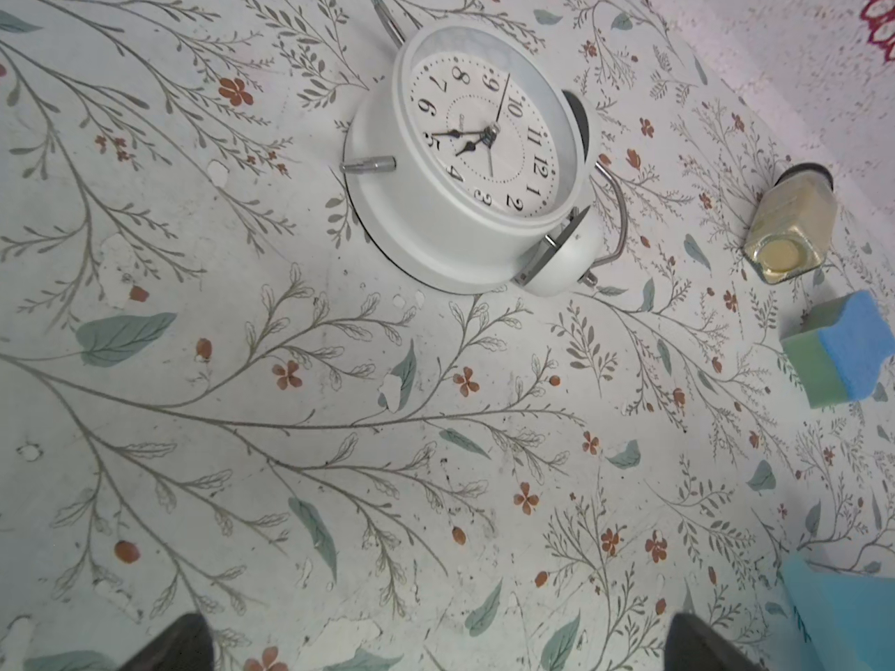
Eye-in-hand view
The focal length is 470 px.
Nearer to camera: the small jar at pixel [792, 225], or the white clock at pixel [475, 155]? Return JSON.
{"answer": "white clock"}
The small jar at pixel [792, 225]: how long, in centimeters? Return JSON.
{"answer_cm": 10.7}
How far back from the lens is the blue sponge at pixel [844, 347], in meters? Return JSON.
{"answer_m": 0.362}
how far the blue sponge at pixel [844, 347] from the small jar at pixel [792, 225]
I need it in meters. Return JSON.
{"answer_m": 0.099}
